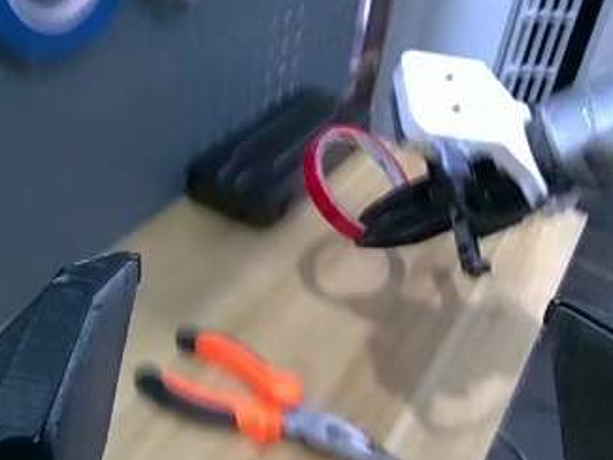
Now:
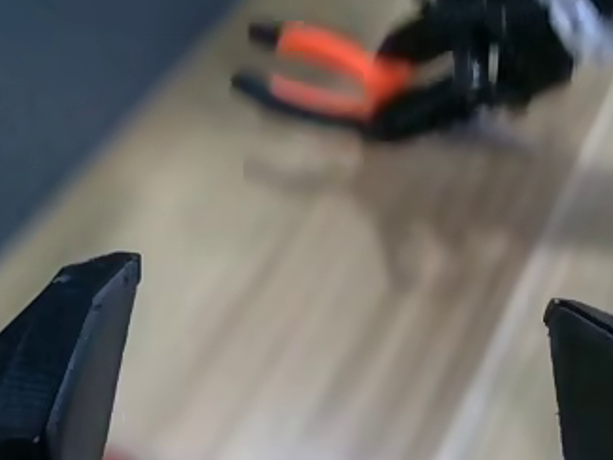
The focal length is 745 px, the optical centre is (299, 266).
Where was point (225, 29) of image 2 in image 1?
hidden
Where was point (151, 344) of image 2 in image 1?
out of view
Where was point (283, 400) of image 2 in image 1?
out of view
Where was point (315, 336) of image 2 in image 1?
out of view
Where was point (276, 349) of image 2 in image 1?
out of view
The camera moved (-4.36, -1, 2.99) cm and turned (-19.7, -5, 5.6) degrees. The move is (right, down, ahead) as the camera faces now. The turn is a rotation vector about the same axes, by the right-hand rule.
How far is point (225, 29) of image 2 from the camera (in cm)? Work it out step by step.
In image 1: hidden, so can't triangulate
Depth ~ 47.2 cm
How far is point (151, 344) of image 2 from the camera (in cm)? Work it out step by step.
In image 1: out of view, so can't triangulate
Depth ~ 35.6 cm
